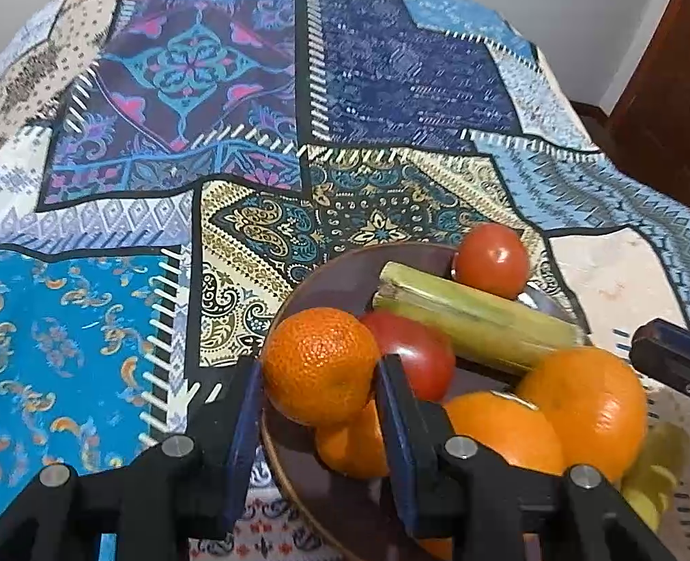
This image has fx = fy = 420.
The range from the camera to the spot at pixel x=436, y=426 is 9cm.
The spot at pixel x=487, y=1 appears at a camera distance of 123cm.
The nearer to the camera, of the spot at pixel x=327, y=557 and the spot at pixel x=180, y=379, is the spot at pixel x=327, y=557.
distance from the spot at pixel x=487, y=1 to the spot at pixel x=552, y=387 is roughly 158cm
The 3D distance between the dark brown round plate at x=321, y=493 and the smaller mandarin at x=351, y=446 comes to 2cm.
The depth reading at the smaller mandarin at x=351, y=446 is 14cm.
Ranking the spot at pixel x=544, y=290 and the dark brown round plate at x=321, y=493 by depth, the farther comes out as the spot at pixel x=544, y=290.
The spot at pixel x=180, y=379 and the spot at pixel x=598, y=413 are 18cm apart.
